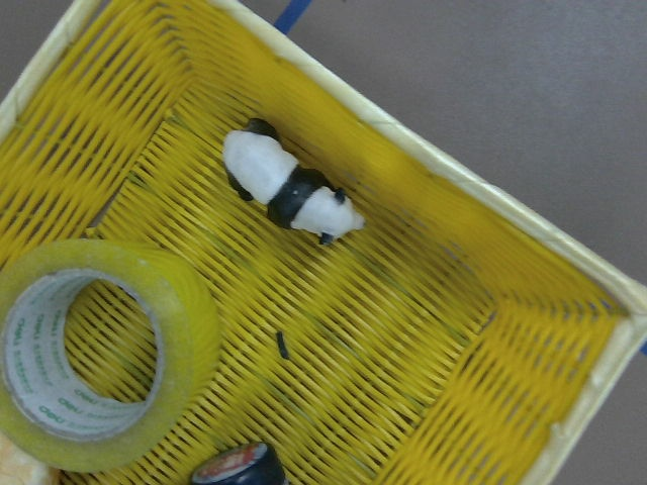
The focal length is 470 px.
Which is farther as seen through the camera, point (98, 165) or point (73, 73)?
point (98, 165)

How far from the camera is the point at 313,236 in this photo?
265mm

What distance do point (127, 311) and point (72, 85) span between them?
0.414 feet

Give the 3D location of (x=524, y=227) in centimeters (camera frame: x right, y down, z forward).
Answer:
(8.4, -0.5, 19.6)

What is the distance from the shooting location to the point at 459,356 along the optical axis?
0.251 meters

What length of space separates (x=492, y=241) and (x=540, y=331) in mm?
48

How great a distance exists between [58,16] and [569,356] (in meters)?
0.335

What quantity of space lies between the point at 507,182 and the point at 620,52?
99 mm

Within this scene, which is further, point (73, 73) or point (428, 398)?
point (428, 398)

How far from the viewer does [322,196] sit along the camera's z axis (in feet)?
0.748

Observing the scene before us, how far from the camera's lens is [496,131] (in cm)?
26.8

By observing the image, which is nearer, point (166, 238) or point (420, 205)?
point (420, 205)

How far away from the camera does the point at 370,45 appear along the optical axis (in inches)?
10.76

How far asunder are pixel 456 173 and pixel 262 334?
0.141 metres

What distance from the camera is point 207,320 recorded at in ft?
0.811

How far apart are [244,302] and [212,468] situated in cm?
8.7

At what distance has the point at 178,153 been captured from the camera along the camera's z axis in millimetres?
271

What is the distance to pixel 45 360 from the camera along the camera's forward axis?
25.5cm

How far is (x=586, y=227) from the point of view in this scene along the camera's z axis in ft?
0.864

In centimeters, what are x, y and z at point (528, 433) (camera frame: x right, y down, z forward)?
(8.8, 8.3, 20.0)

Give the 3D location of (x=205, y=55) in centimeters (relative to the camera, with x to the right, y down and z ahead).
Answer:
(-6.3, -9.9, 24.7)
